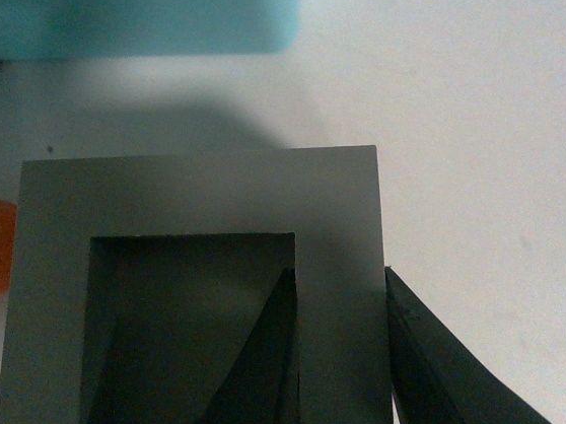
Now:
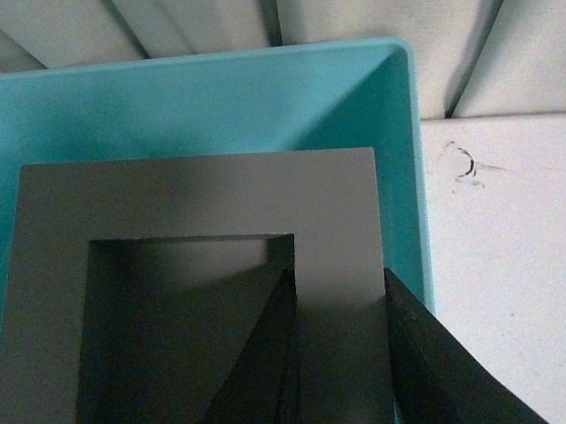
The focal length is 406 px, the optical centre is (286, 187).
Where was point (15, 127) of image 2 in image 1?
out of view
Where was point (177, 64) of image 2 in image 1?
out of view
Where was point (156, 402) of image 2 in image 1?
moved
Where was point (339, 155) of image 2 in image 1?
moved
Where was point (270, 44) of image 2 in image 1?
out of view
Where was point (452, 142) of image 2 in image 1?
out of view
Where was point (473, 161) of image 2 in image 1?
out of view
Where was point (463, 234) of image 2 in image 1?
out of view
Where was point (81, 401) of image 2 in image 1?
on the gripper
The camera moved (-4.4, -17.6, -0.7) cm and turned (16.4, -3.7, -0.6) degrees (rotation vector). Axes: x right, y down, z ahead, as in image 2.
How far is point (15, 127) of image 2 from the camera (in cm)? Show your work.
Match in image 1: out of view, so can't triangulate
Depth by eye: about 30.8 cm
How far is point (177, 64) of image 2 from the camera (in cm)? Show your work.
Match in image 1: out of view, so can't triangulate
Depth by eye: about 23.2 cm
